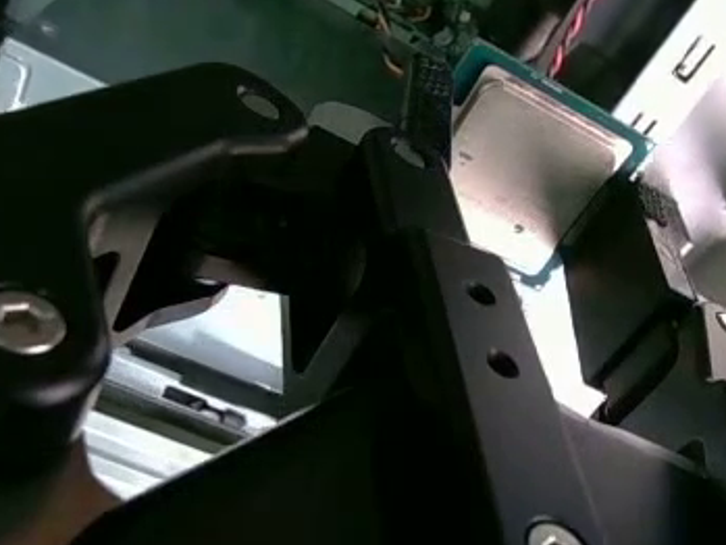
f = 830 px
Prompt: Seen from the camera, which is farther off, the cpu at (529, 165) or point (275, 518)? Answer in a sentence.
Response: Between the cpu at (529, 165) and point (275, 518), the one lying at greater depth is the cpu at (529, 165).

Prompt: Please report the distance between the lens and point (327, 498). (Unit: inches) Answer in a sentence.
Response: The camera sees point (327, 498) at a depth of 2.8 inches.

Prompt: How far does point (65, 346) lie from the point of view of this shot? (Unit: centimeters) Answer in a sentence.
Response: In camera coordinates, point (65, 346) has a depth of 6.9 centimeters.

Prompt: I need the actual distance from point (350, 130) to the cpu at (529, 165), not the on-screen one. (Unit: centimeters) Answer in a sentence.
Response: Measured point to point, point (350, 130) and the cpu at (529, 165) are 3.8 centimeters apart.

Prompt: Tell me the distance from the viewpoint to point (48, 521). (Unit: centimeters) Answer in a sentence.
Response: Point (48, 521) is at a depth of 6.8 centimeters.

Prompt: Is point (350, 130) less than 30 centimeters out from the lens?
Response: yes

